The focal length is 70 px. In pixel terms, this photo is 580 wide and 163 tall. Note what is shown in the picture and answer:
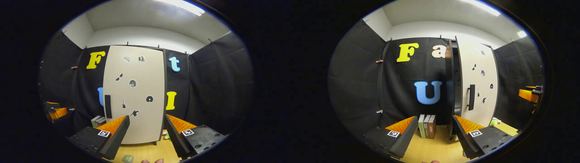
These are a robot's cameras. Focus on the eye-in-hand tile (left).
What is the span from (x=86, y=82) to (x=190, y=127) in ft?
2.87

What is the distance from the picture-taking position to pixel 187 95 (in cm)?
103.0

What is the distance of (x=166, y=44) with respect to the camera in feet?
3.48

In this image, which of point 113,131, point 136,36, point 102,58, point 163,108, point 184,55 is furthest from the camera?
point 184,55

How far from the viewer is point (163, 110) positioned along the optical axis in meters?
0.40

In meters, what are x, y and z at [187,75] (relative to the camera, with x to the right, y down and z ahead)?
(0.685, -0.154, 1.051)

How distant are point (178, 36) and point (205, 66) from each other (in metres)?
1.10

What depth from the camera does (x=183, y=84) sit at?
102.0 centimetres

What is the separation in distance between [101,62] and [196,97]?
53.25 inches

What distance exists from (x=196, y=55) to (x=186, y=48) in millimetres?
442

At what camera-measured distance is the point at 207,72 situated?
0.69 m

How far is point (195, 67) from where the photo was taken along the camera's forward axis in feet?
3.10

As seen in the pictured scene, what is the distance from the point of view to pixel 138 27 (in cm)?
94.0

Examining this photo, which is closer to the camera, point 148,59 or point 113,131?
point 113,131

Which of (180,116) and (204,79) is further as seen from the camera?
(180,116)

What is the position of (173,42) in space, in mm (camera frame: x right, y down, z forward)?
(556, -913, 1127)

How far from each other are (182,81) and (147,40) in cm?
91.8

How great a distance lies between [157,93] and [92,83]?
65.9 centimetres

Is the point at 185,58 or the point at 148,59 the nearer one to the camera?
the point at 148,59

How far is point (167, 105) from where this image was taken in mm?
927

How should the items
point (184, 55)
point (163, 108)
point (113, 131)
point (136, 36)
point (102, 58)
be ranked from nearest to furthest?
1. point (113, 131)
2. point (163, 108)
3. point (102, 58)
4. point (136, 36)
5. point (184, 55)

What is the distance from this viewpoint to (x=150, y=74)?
395mm

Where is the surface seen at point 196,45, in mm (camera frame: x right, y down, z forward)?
(1326, -1134, 1292)
